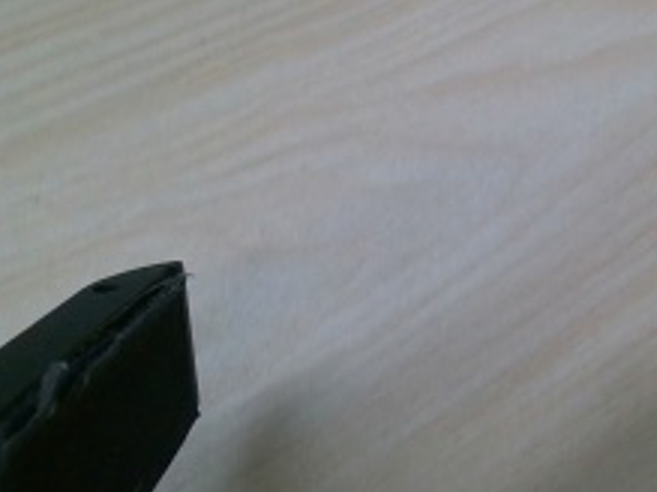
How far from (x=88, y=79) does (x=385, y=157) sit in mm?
67

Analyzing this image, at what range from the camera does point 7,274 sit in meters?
0.135

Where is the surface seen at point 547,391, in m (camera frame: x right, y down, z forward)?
(0.039, 0.026, 0.111)

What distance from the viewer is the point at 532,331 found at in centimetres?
11.5

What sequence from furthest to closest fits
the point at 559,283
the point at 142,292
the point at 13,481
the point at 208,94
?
the point at 208,94 → the point at 559,283 → the point at 142,292 → the point at 13,481

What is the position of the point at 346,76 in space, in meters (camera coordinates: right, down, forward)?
(0.004, -0.037, 0.144)

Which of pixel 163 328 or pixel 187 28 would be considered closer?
pixel 163 328

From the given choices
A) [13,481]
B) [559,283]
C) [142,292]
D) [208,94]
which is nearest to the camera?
[13,481]

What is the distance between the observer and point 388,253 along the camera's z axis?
0.126 meters

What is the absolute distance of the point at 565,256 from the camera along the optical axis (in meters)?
0.120

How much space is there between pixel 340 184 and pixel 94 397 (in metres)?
0.072

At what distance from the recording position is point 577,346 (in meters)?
0.113

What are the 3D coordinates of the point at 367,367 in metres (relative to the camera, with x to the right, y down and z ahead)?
(0.007, 0.022, 0.118)

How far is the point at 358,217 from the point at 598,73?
6.2 cm

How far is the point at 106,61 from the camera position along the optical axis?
0.154 metres

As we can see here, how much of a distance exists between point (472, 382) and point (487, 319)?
12 millimetres

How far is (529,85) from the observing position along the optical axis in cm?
13.7

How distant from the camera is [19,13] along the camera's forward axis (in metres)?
0.163

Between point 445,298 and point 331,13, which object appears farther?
point 331,13

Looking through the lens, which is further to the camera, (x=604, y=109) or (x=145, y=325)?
(x=604, y=109)

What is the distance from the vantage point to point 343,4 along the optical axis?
0.499ft

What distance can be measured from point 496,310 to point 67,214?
3.38 inches

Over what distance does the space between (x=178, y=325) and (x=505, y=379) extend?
57mm
